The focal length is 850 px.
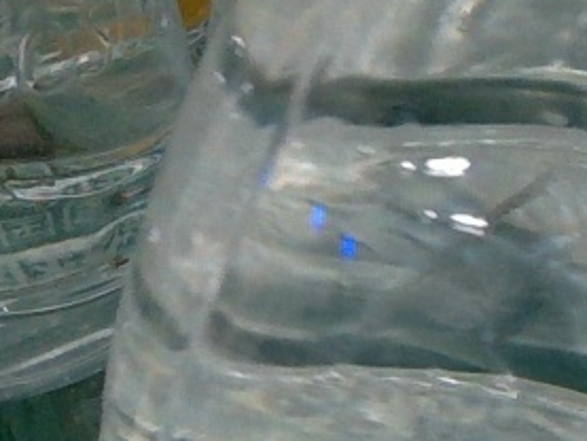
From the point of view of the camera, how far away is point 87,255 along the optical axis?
0.382 ft

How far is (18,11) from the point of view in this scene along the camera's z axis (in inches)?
4.10

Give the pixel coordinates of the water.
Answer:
(560, 336)

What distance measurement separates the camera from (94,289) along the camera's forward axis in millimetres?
120

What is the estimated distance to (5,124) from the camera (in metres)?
0.107

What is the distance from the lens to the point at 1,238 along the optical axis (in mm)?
113
